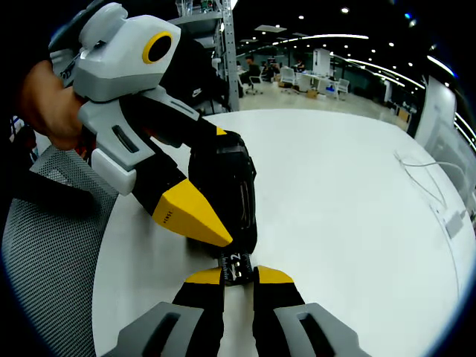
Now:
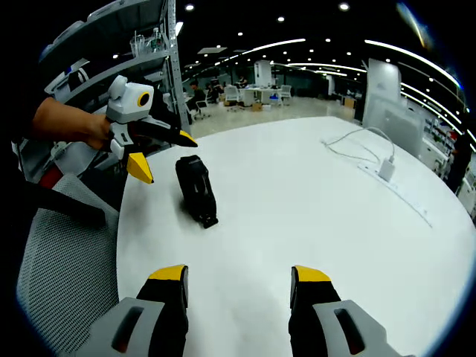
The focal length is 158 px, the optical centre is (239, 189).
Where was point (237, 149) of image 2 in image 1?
[298, 137]
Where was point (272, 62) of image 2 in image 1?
[332, 53]
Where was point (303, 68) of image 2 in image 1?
[363, 67]
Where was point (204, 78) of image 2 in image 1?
[260, 55]
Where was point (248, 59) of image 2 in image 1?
[308, 45]
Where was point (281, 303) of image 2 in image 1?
out of view
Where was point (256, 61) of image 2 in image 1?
[316, 48]
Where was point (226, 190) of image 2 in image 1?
[277, 204]
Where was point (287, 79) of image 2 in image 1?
[345, 74]
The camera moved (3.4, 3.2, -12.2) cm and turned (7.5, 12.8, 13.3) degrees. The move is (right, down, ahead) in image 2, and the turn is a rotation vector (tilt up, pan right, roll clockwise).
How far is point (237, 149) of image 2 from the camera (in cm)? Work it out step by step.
In image 1: (298, 137)
Lens distortion: too large to triangulate
Depth ≈ 43.8 cm
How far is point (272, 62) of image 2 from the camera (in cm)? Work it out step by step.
In image 1: (332, 53)
Lens distortion: too large to triangulate
Depth ≈ 419.0 cm
